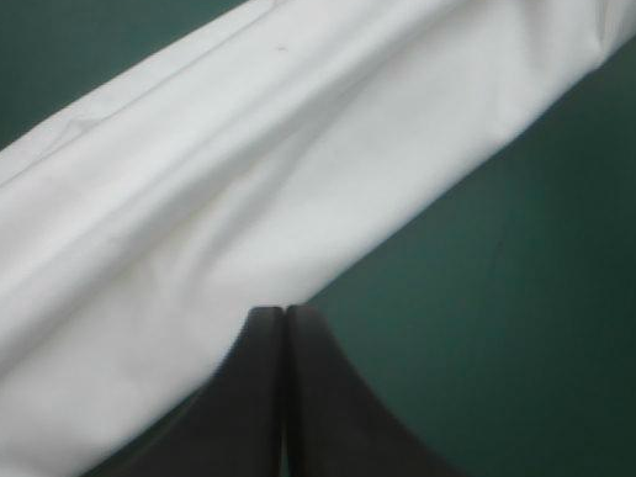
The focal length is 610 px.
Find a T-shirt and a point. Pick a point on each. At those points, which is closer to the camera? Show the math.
T-shirt: pixel (202, 207), depth: about 26.7 cm
Point: pixel (285, 321), depth: about 10.8 cm
Compare the depths: 10.8 < 26.7
Answer: point
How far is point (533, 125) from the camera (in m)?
0.30
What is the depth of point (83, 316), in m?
0.26
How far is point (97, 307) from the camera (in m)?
0.26
